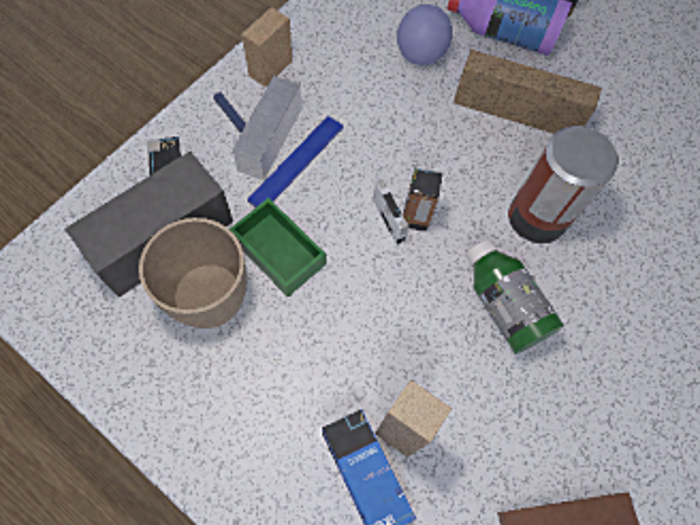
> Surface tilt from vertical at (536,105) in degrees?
0
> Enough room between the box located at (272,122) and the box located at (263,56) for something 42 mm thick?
no
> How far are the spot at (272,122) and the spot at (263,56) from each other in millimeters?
90
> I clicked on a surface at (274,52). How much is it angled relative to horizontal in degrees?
90
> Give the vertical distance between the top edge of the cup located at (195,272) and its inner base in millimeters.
77
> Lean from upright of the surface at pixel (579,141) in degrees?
90
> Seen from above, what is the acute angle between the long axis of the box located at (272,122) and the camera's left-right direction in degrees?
69
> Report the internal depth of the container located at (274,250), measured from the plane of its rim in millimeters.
25
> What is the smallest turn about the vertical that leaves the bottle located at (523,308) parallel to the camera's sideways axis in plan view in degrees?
63
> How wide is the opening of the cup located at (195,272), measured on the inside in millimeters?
90
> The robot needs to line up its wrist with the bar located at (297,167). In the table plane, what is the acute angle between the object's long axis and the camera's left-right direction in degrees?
53
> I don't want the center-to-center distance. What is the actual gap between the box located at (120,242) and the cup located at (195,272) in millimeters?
7
